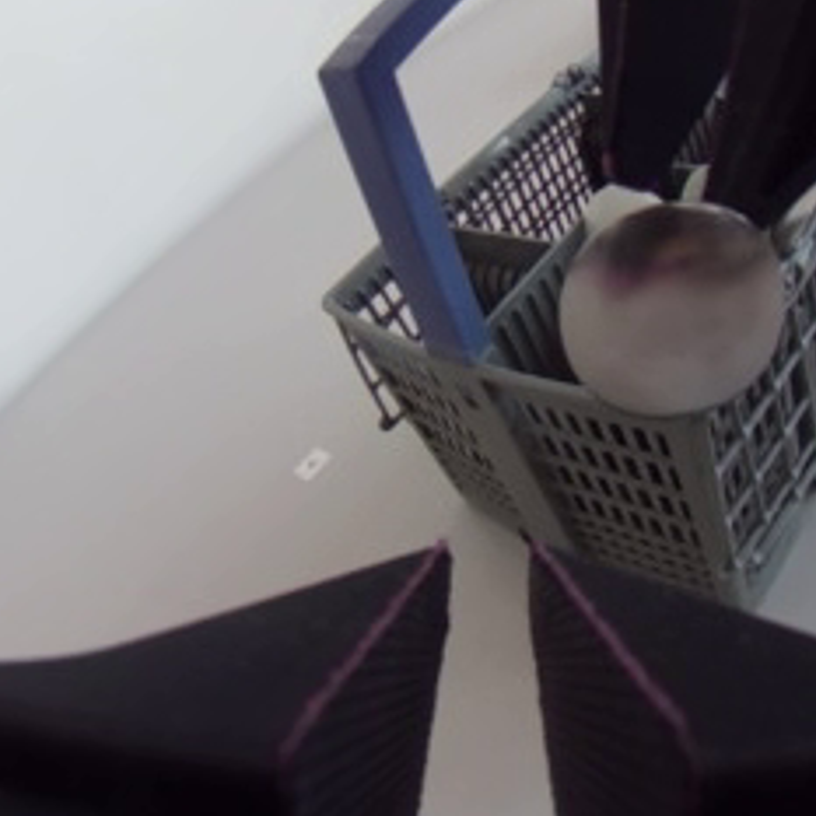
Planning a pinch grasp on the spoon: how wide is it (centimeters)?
4.0

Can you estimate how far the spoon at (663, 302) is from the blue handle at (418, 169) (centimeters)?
8.3

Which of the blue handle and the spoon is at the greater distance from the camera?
blue handle

